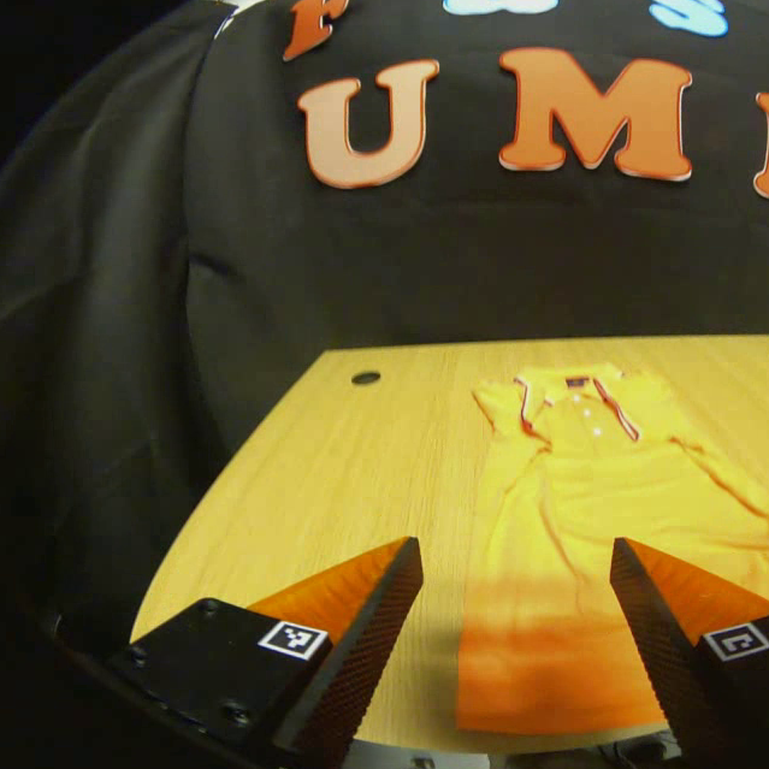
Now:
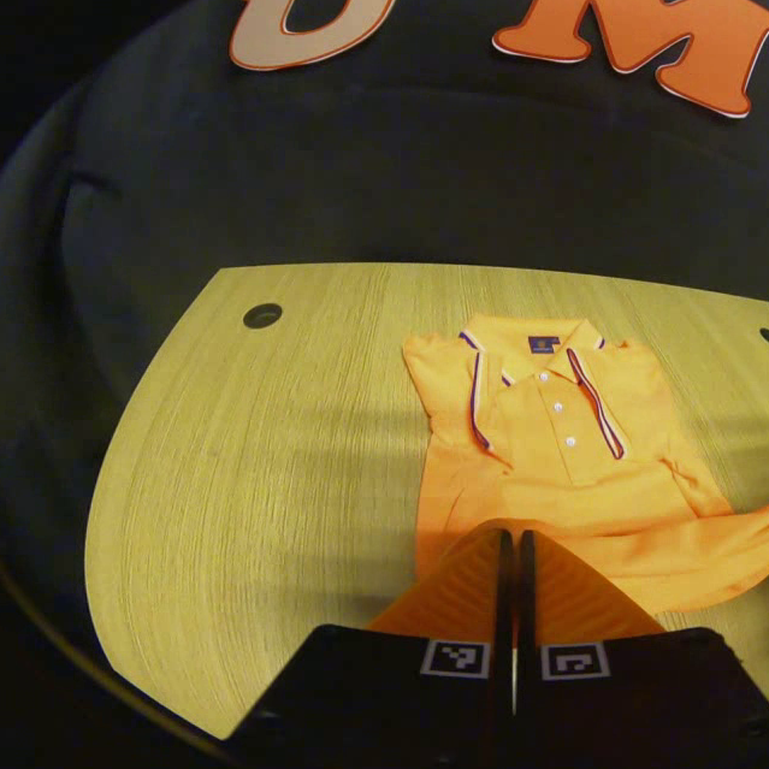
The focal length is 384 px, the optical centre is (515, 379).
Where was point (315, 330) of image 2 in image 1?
[406, 384]
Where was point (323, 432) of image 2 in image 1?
[415, 438]
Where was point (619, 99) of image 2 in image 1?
[595, 188]
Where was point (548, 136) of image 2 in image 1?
[554, 233]
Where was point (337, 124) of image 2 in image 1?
[405, 239]
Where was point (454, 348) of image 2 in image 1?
[510, 387]
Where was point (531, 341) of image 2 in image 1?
[568, 380]
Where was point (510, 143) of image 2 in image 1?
[530, 243]
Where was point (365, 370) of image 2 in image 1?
[445, 404]
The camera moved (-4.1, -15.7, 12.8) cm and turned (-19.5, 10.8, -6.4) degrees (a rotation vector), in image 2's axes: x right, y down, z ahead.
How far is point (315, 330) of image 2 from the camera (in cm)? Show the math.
Same point in image 1: (406, 384)
Lens distortion: too large to triangulate
Depth: about 44.7 cm
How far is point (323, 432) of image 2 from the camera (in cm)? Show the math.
Same point in image 1: (415, 438)
Lens distortion: too large to triangulate
Depth: about 33.9 cm
